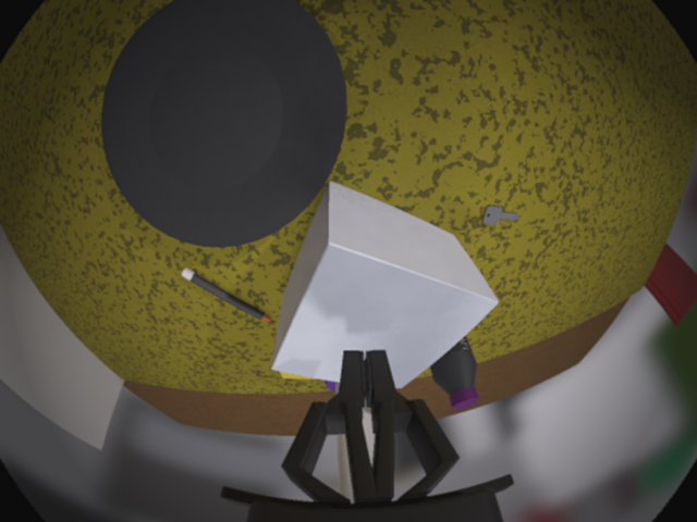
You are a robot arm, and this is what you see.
distance from camera to the key at (x=497, y=214) = 22 centimeters
the plate at (x=224, y=119) or the pen at (x=224, y=295) in front = the plate
the bottle at (x=457, y=374) distance from lens = 22 centimeters
lens-to-box at (x=376, y=290) distance = 14 centimeters
the surface at (x=377, y=19) range from camera = 12 centimeters
camera range to the surface at (x=536, y=202) = 21 centimeters
the surface at (x=171, y=228) camera range = 19 centimeters
distance from the surface at (x=340, y=344) to the box at (x=376, y=290) = 6 centimeters
